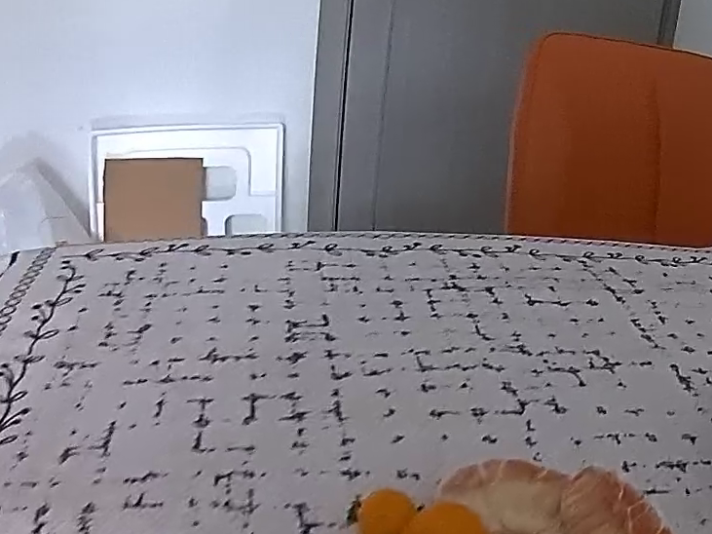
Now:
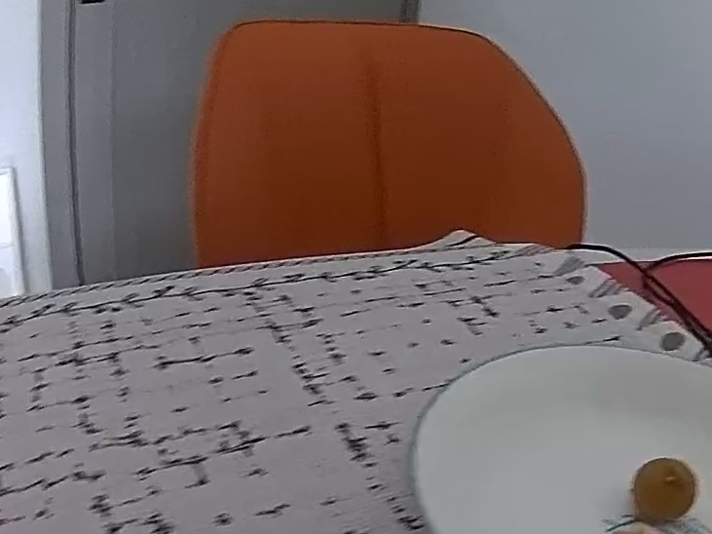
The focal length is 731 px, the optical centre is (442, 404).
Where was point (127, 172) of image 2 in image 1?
[392, 144]
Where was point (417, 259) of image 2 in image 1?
[707, 257]
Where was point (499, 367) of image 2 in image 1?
out of view
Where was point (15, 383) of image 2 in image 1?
[408, 296]
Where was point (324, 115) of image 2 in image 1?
[620, 124]
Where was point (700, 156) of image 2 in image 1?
out of view
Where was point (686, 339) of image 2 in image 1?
out of view
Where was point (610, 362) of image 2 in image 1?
out of view
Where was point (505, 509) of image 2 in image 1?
out of view
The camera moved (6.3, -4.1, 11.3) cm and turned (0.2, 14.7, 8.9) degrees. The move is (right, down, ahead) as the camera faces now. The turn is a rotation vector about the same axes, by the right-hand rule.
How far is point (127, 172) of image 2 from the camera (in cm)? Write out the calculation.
Match in image 1: (392, 144)
Lens distortion: too large to triangulate
Estimated depth: about 135.8 cm
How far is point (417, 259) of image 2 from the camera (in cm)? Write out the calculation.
Match in image 1: (707, 257)
Lens distortion: too large to triangulate
Estimated depth: about 48.1 cm
